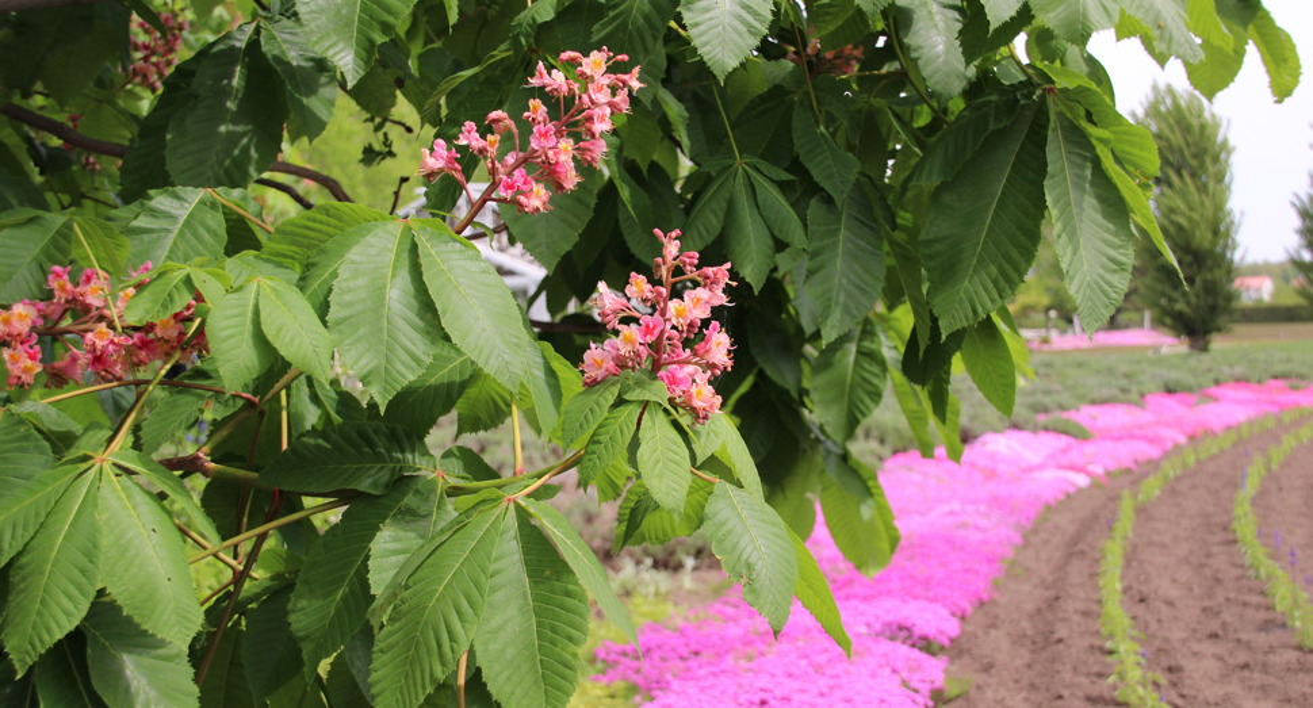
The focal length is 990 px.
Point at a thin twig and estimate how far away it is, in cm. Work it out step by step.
Location: (144, 382)
Opposite edges: (41, 401), (252, 395)
Span in pixels = √((252 - 41)² + (401 - 395)²) = 211 px
Physical span ≈ 11.8 cm
Depth = focal length · physical span / span in pixels = 990 · 11.8 / 211 = 55.4 cm
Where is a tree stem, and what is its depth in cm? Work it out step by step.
Location: (270, 527)
Opposite edges: (187, 559), (351, 498)
Span in pixels = √((351 - 187)² + (559 - 498)²) = 175 px
Physical span ≈ 10.0 cm
Depth = focal length · physical span / span in pixels = 990 · 10.0 / 175 = 56.6 cm
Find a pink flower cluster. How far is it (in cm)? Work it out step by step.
Location: (544, 134)
Opposite edges: (428, 180), (636, 72)
Span in pixels = √((636 - 428)² + (180 - 72)²) = 234 px
Physical span ≈ 13.7 cm
Depth = focal length · physical span / span in pixels = 990 · 13.7 / 234 = 58.0 cm
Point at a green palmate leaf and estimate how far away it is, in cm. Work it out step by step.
Location: (986, 225)
Opposite edges: (945, 333), (1034, 103)
Span in pixels = √((1034 - 945)² + (333 - 103)²) = 247 px
Physical span ≈ 16.9 cm
Depth = focal length · physical span / span in pixels = 990 · 16.9 / 247 = 67.7 cm
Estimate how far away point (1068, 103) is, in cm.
68.7
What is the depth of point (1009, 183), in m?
0.684
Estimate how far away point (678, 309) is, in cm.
52.4
